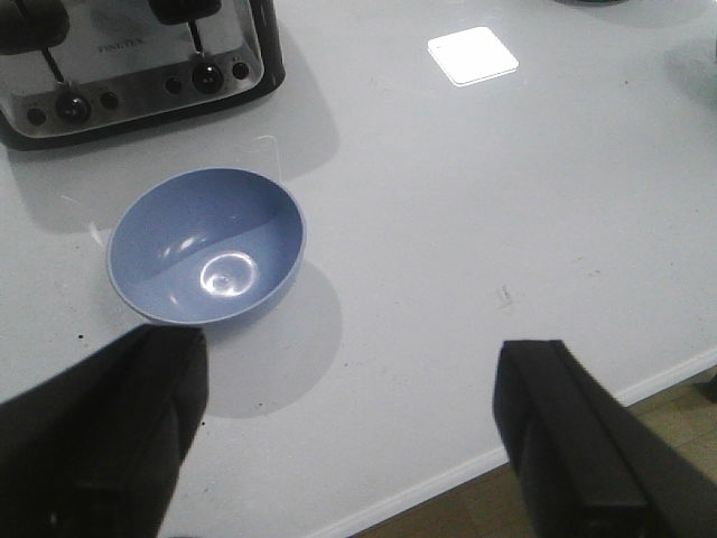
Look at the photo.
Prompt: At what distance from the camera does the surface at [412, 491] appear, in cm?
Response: 34 centimetres

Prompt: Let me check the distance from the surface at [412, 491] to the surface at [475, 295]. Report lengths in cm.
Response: 15 centimetres

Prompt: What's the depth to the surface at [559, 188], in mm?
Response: 474 millimetres

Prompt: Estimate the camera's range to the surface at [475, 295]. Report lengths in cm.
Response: 41 centimetres

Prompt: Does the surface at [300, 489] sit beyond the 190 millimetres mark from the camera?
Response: Yes

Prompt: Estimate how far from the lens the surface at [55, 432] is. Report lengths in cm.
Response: 7 centimetres

